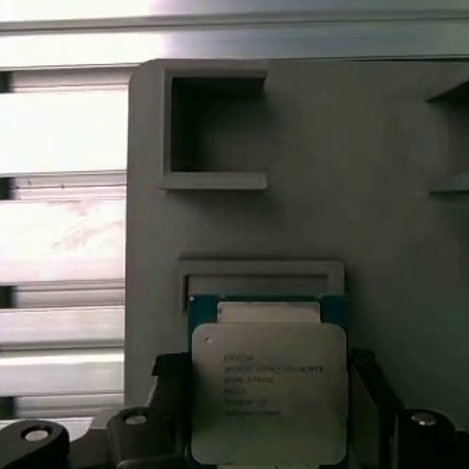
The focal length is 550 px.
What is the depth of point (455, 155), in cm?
20.0
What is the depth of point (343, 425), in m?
0.147
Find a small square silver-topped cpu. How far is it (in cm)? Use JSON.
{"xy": [269, 379], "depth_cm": 14.8}
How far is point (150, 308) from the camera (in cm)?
19.5
